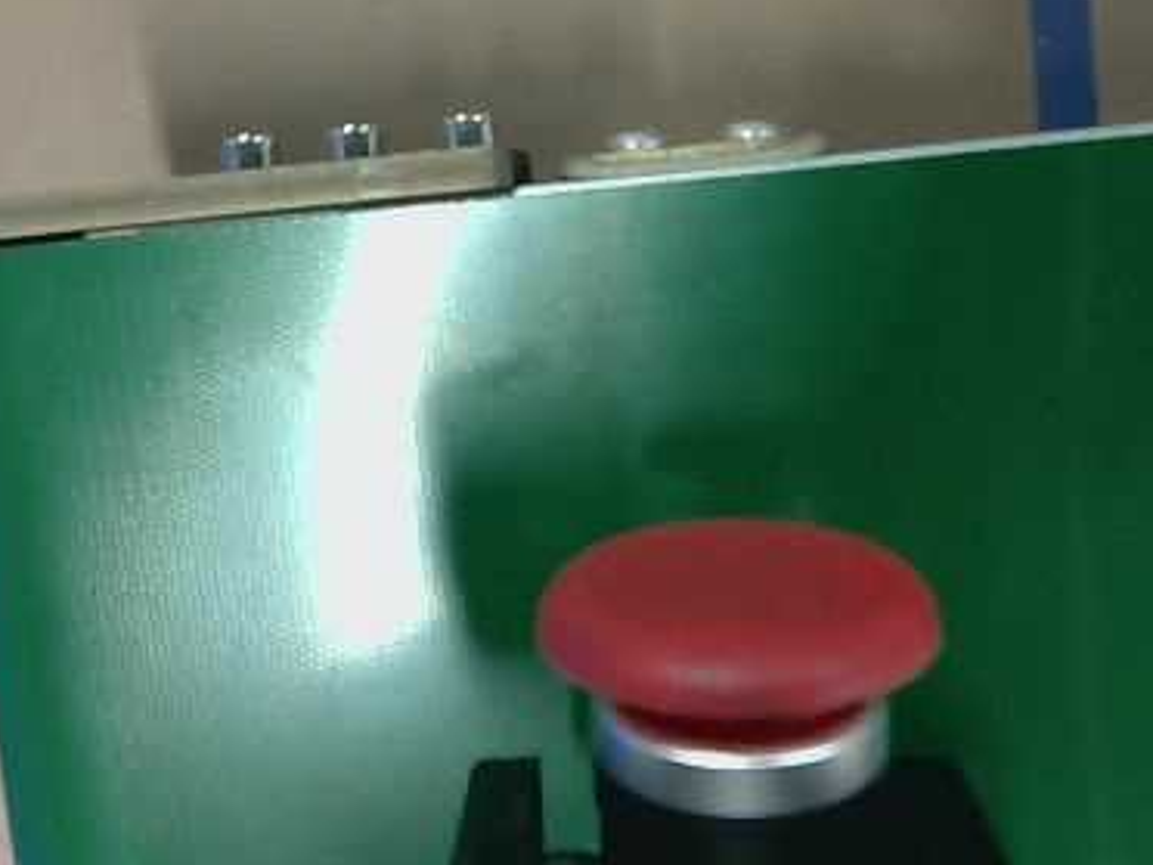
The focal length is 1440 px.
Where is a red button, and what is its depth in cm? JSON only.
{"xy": [757, 624], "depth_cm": 14.2}
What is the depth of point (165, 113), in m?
0.252
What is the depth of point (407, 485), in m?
0.185
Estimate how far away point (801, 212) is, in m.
0.179
